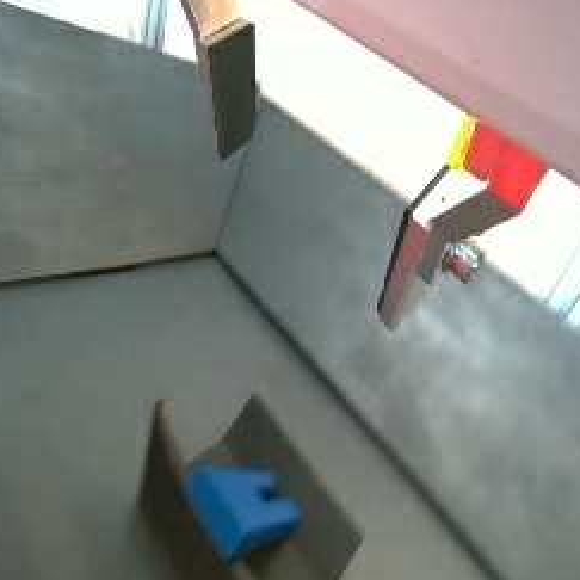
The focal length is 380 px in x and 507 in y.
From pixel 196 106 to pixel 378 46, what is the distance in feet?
1.590

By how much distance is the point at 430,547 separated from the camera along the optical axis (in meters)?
0.329

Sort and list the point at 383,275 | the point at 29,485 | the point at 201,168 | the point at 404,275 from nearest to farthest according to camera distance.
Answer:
the point at 404,275 < the point at 29,485 < the point at 383,275 < the point at 201,168

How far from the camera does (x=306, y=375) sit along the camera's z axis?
42.5 centimetres

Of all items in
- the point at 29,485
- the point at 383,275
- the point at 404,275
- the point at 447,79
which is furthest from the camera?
the point at 383,275

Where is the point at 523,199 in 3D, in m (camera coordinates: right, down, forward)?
(0.051, -0.015, 0.082)

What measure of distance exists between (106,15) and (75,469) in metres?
0.817

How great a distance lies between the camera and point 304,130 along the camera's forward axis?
567 mm

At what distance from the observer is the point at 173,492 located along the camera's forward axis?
22.4 centimetres

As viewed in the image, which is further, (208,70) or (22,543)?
(22,543)

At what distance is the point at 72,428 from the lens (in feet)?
0.903

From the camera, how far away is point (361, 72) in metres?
0.579

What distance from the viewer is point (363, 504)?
0.333m

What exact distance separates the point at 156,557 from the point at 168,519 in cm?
2.6

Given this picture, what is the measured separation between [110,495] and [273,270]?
0.282 m

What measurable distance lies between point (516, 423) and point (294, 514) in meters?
0.239

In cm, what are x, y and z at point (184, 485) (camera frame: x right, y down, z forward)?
(-6.1, 8.5, 21.5)

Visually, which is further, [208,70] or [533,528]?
[533,528]

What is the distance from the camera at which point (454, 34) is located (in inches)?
2.62

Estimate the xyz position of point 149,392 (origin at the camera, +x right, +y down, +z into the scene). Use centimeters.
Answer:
(-12.3, 6.7, 32.4)

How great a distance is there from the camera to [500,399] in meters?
0.377

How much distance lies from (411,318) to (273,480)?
22.1 cm

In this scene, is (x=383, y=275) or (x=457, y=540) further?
(x=383, y=275)
